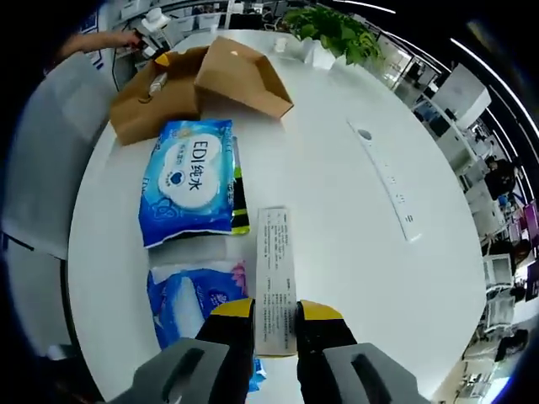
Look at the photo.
Q1. From the camera's view, which way should the blue wipes pack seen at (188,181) not be slid if it is meant to get closer to the white power strip sideways: right or left?
A1. left

Q2. For the blue wipes pack to be kept by the crop, which half of the frame should be trimmed off, right or left?
A2. right

Q3. Should the photographer's focus distance for the white power strip be set nearer or farther compared with that for the blue wipes pack?
A3. farther

